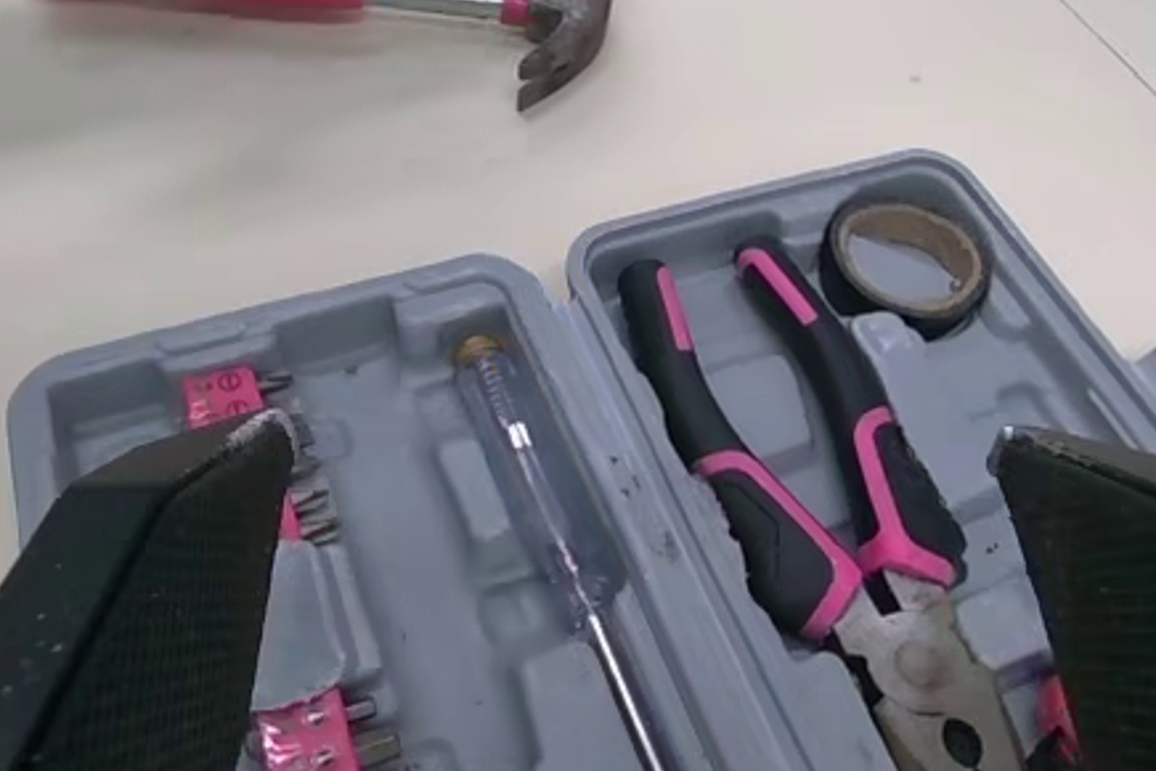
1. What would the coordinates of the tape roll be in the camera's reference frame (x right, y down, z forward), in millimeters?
(98, -38, 281)
